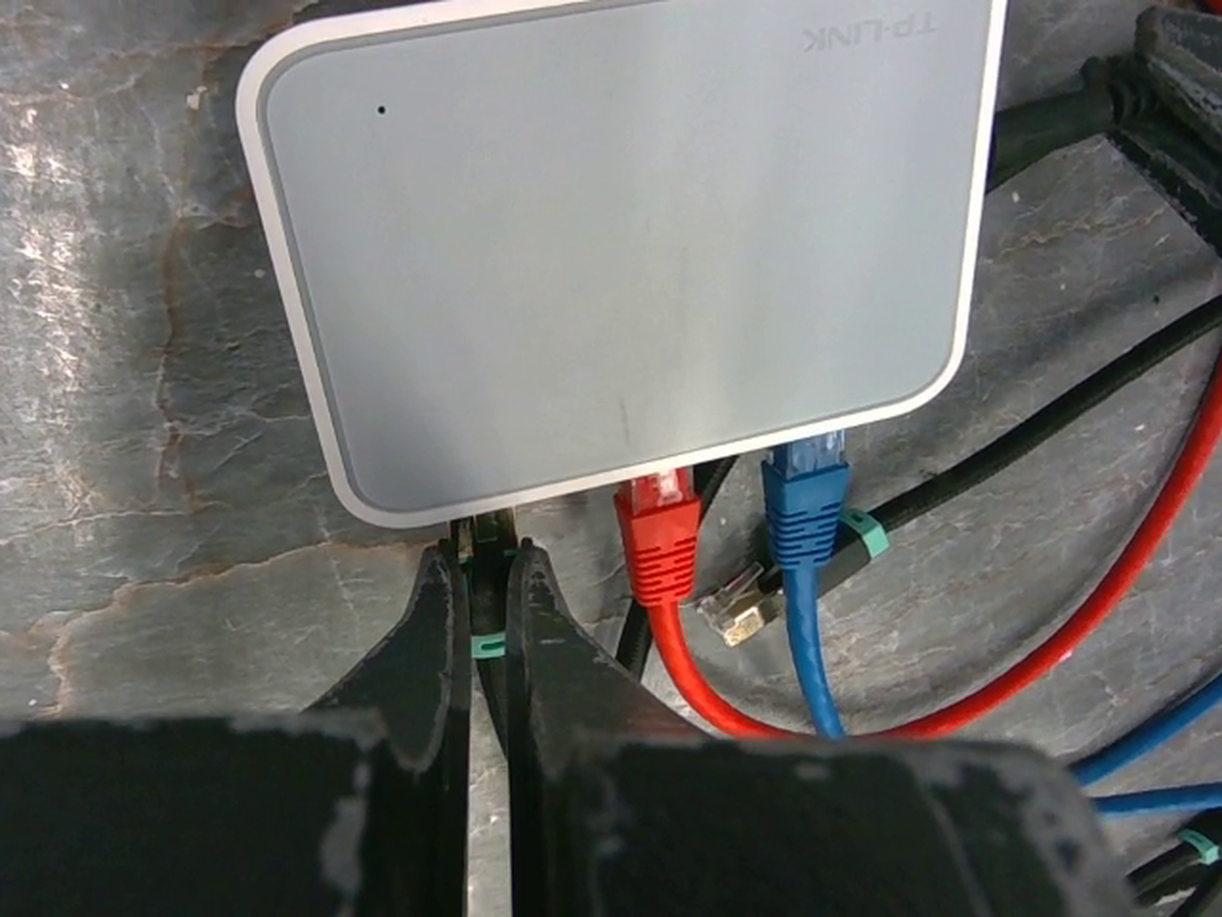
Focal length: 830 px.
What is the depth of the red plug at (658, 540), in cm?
14.2
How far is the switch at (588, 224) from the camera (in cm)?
11.5
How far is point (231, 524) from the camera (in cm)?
14.6
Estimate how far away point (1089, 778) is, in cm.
27.6
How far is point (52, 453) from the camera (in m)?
0.132
